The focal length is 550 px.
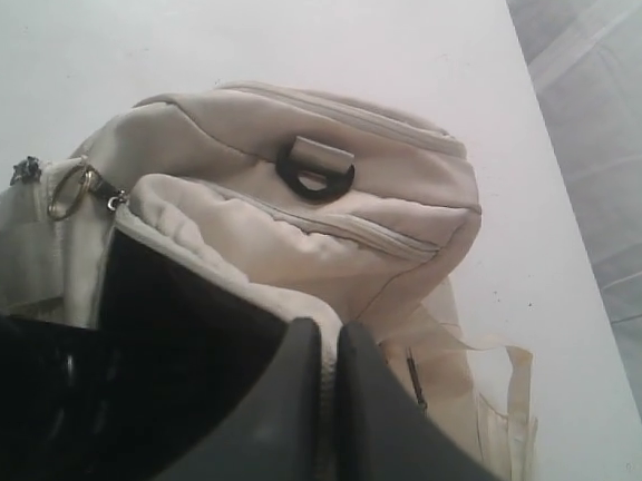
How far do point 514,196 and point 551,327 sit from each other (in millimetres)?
160

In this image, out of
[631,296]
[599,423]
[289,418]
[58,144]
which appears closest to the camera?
[289,418]

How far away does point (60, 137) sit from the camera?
0.44 metres

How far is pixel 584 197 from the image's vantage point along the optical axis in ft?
2.58

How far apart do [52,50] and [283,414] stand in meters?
0.49

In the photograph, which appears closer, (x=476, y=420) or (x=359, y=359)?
(x=359, y=359)

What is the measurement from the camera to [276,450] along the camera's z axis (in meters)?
0.07

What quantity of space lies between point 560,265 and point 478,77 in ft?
0.87

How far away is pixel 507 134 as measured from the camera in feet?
2.29

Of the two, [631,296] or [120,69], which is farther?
[631,296]

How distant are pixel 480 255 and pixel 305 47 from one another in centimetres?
29.9

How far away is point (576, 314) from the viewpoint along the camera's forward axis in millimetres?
619

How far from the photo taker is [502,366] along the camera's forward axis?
538mm

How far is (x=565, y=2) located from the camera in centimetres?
84.4

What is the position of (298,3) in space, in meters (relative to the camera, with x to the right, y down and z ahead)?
(-0.026, -0.273, 0.626)

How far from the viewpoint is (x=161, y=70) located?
509 mm

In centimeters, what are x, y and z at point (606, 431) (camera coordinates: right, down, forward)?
(29.1, 19.4, 56.9)

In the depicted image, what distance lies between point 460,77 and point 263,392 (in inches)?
27.00

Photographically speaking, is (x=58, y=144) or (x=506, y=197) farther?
(x=506, y=197)

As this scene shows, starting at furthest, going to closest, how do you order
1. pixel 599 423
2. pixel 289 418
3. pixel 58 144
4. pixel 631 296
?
1. pixel 631 296
2. pixel 599 423
3. pixel 58 144
4. pixel 289 418

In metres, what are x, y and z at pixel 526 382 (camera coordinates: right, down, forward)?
(0.198, 0.137, 0.537)

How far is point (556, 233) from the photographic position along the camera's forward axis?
2.168ft

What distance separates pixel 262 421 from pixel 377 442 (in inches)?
0.64
